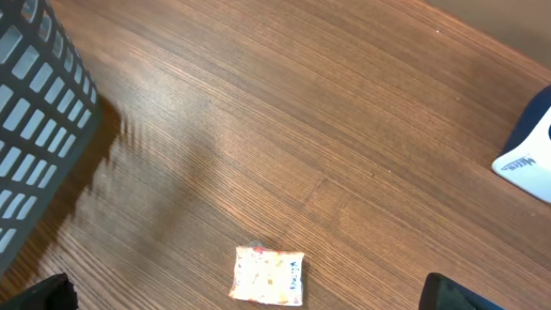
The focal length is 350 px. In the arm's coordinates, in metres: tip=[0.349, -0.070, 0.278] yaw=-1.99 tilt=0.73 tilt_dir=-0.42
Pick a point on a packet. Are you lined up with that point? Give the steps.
Packet: at (267, 269)
Going straight down, the gripper lands at: (244, 275)
Offset right in the picture ≈ 0.023 m
Offset up in the picture ≈ 0.006 m
Picture right, in the arm's axes = (cos(yaw), sin(yaw)) = (cos(-1.99), sin(-1.99)) = (-0.407, -0.913)
Picture up, in the arm's axes = (-sin(yaw), cos(yaw)) = (0.913, -0.407)
Move = offset right × picture right + offset up × picture up = 0.023 × (-0.407, -0.913) + 0.006 × (0.913, -0.407) = (-0.004, -0.023) m
New position = tip + move = (0.349, -0.070) + (-0.004, -0.023) = (0.345, -0.093) m
Length of the move = √((-0.004)² + (-0.023)²) = 0.023 m
Lined up (within 0.02 m)? 0.023 ≥ 0.02, so no
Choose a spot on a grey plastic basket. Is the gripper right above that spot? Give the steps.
Grey plastic basket: at (4, 109)
Going straight down, the gripper lands at: (244, 275)
Offset right in the picture ≈ -0.180 m
Offset up in the picture ≈ 0.117 m
Picture right, in the arm's axes = (cos(yaw), sin(yaw)) = (cos(-1.99), sin(-1.99)) = (-0.407, -0.913)
Picture up, in the arm's axes = (-sin(yaw), cos(yaw)) = (0.913, -0.407)
Move = offset right × picture right + offset up × picture up = -0.180 × (-0.407, -0.913) + 0.117 × (0.913, -0.407) = (0.180, 0.117) m
New position = tip + move = (0.349, -0.070) + (0.180, 0.117) = (0.529, 0.047) m
Length of the move = √(0.180² + 0.117²) = 0.215 m
Lined up (within 0.02 m)? 0.215 ≥ 0.02, so no
